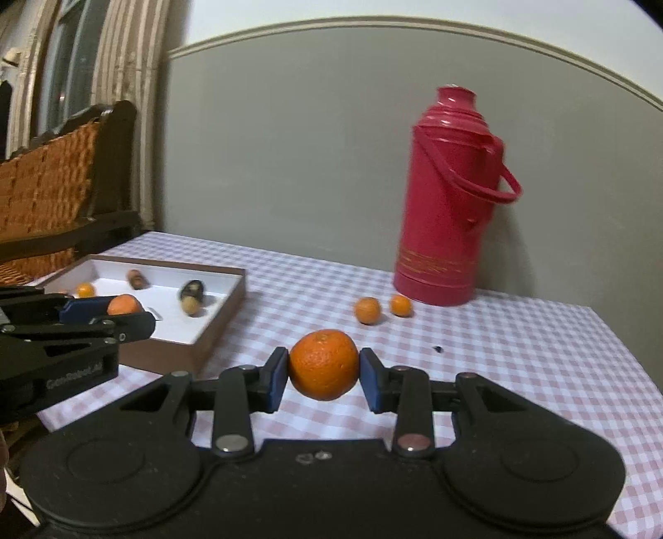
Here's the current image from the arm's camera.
Suppose a depth-based mist overlay is applied to the picture. Which of the smaller orange at pixel 367,309 or the larger orange at pixel 323,367 would be hidden more by the mist? -> the smaller orange
If depth is the z coordinate along the optical axis, pointing away from the lens, is the depth of the smaller orange at pixel 367,309 higher than that of the larger orange at pixel 323,367? -> yes
